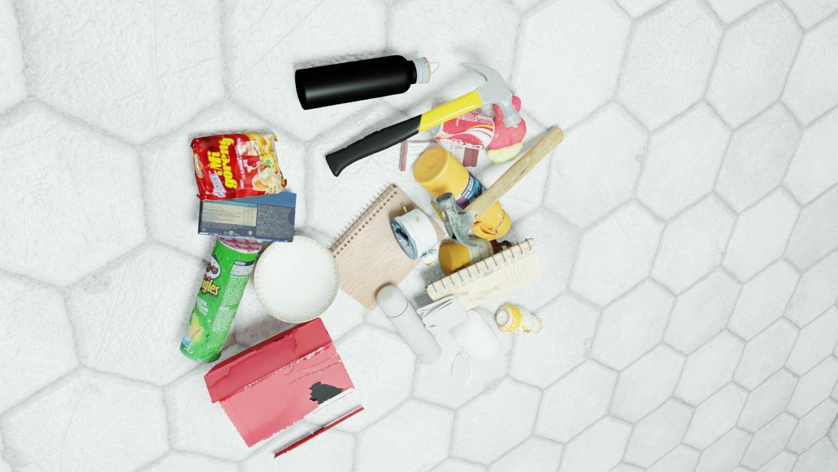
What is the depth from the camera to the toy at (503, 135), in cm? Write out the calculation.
Opposite edges: (512, 96), (503, 162)
Actual size across the line of sight ≈ 12.3 cm
Size in pixels = √((512 - 503)² + (162 - 96)²) = 67 px
Focal length ≈ 600 px
Depth = focal length · actual size / size in pixels = 600 · 12.3 / 67 = 110.1 cm
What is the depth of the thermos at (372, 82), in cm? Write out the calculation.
Opposite edges: (296, 90), (432, 68)
Actual size across the line of sight ≈ 21.7 cm
Size in pixels = √((432 - 296)² + (90 - 68)²) = 138 px
Depth = focal length · actual size / size in pixels = 600 · 21.7 / 138 = 94.3 cm
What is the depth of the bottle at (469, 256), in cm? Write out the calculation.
Opposite edges: (443, 272), (514, 242)
Actual size across the line of sight ≈ 15.3 cm
Size in pixels = √((514 - 443)² + (272 - 242)²) = 77 px
Depth = focal length · actual size / size in pixels = 600 · 15.3 / 77 = 119.2 cm
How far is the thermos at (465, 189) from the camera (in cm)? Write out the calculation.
Opposite edges: (419, 155), (505, 234)
Actual size across the line of sight ≈ 21.5 cm
Size in pixels = √((505 - 419)² + (234 - 155)²) = 117 px
Depth = focal length · actual size / size in pixels = 600 · 21.5 / 117 = 110.3 cm
